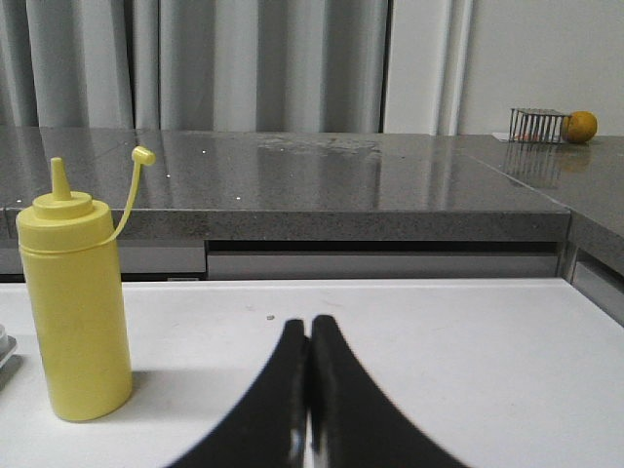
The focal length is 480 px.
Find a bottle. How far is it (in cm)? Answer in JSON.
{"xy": [73, 313], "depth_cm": 34.0}
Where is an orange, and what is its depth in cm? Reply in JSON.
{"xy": [582, 126], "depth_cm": 110.1}
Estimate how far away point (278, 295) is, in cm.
57.7
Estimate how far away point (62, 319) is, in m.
0.340
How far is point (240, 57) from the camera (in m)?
1.131
